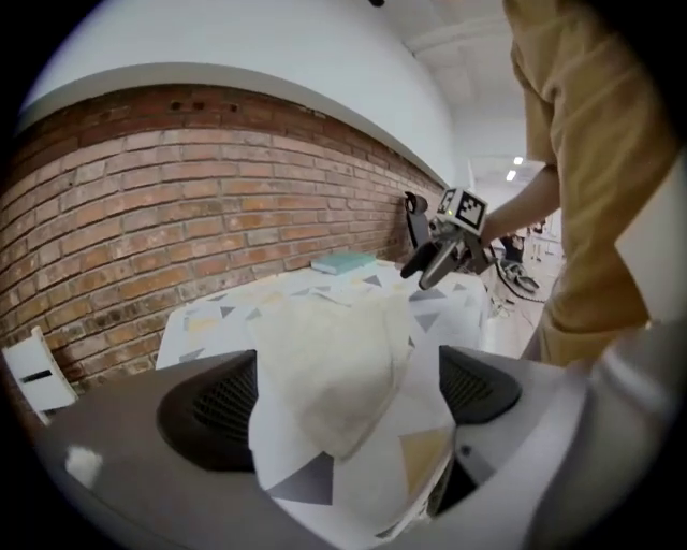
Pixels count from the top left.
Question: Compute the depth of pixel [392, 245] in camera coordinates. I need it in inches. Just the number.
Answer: 45.1

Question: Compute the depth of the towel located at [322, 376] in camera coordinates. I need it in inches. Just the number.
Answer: 7.2

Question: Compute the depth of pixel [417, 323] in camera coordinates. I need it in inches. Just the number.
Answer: 10.8

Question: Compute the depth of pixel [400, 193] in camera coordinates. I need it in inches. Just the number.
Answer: 44.0

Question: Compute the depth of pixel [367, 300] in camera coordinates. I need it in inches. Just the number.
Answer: 14.9

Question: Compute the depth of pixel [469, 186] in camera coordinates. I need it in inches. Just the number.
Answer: 81.3

